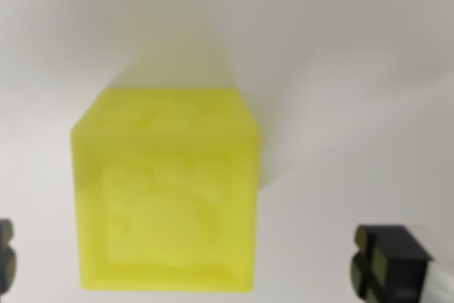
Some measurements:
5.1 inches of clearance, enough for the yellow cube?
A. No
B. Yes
B.
